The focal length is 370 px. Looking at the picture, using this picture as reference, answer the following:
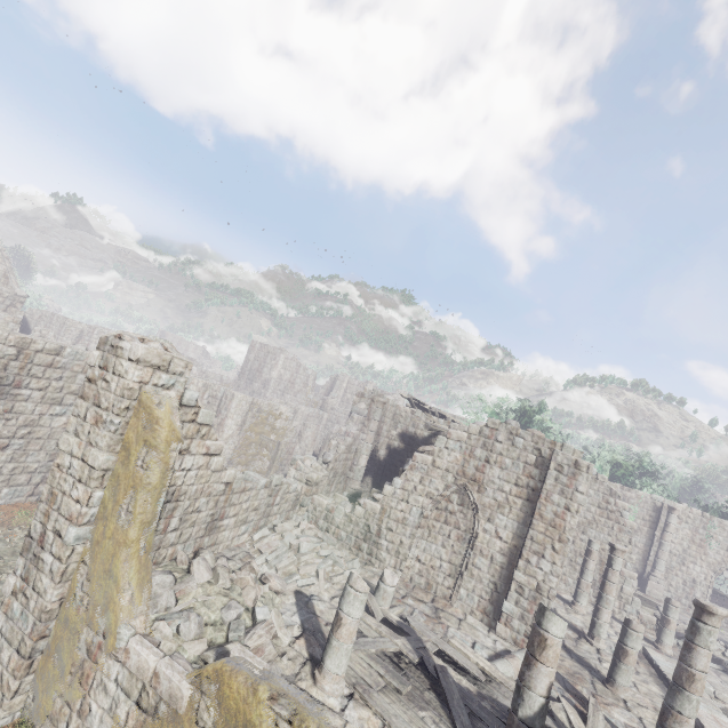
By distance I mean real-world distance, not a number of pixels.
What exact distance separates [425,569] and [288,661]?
7.27 m

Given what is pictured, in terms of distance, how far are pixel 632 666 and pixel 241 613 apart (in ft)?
39.7

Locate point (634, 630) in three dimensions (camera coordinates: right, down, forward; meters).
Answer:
(8.53, 8.43, 11.46)

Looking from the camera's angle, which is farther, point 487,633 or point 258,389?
point 258,389

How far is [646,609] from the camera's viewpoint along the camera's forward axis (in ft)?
63.2

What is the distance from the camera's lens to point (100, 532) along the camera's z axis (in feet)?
23.3

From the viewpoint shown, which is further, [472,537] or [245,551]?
[472,537]

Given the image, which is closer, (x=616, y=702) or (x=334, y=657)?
(x=334, y=657)

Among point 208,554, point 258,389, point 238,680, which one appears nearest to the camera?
point 238,680

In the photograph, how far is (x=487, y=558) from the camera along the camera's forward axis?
1321 centimetres

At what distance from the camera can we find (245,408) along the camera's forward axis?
966 inches

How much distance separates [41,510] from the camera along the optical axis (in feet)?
24.1

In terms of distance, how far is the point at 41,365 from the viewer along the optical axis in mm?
13875

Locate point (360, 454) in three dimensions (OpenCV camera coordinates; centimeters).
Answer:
(-20, 506, 2019)

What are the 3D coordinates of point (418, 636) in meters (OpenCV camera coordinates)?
(1.54, 7.67, 10.22)

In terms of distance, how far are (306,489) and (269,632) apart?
7.96m

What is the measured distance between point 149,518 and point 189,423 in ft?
8.27

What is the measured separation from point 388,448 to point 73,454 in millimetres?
19724

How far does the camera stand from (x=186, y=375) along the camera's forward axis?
8.39 meters

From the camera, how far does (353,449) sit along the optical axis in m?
19.9

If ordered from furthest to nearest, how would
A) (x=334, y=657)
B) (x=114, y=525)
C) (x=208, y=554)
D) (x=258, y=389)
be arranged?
(x=258, y=389) > (x=208, y=554) > (x=334, y=657) > (x=114, y=525)

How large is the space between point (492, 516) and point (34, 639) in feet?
42.0

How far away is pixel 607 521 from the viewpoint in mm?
20360
